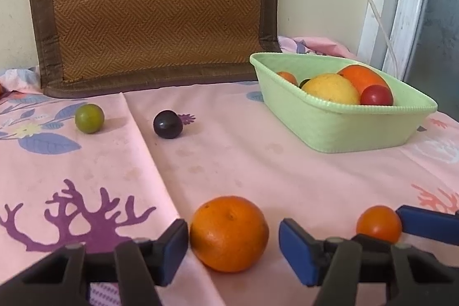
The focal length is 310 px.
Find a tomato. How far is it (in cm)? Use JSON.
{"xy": [380, 223], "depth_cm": 16.2}
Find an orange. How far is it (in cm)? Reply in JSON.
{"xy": [229, 232], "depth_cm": 13.9}
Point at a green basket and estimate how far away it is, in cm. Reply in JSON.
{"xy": [328, 126], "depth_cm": 24.0}
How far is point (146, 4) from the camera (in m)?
0.39
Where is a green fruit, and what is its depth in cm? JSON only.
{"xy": [89, 117], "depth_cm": 24.4}
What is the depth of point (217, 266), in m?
0.14
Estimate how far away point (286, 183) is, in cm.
22.0
